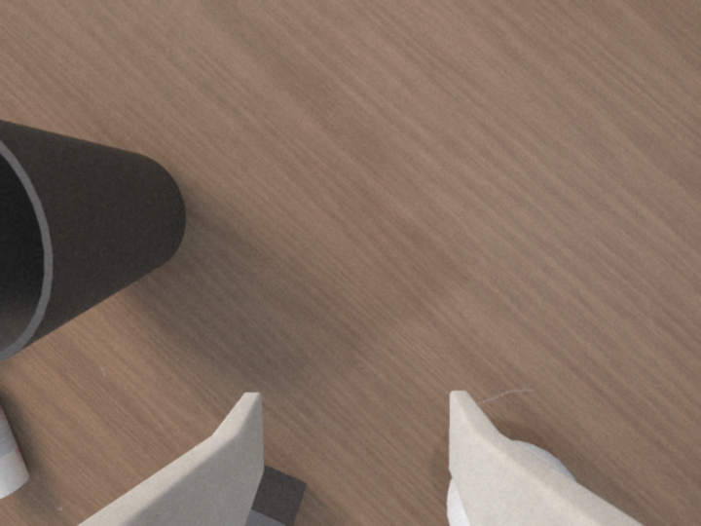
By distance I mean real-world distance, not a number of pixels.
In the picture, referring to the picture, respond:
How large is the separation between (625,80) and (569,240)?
0.218 feet

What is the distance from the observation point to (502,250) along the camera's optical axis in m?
0.223

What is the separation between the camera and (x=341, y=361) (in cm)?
25.1

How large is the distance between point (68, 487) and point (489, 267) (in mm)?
283

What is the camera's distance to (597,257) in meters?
0.215

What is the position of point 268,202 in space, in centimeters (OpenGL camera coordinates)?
(-4.0, 2.9, -24.4)

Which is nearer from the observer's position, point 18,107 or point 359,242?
point 359,242

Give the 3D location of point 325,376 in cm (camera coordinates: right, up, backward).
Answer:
(-1.3, -5.7, -25.5)

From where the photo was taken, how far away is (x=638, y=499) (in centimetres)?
23.0

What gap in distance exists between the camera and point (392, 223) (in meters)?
0.232

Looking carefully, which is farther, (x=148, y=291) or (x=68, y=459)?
(x=68, y=459)

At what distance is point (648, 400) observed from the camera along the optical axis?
0.725ft

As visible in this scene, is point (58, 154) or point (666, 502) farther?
point (666, 502)

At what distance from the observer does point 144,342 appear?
27.6 centimetres

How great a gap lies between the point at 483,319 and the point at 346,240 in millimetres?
73

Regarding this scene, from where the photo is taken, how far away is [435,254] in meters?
0.230

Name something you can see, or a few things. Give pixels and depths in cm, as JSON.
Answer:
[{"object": "cube", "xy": [276, 500], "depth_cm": 25.1}, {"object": "cup", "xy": [83, 226], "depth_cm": 17.3}]

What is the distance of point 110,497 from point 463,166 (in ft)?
0.913
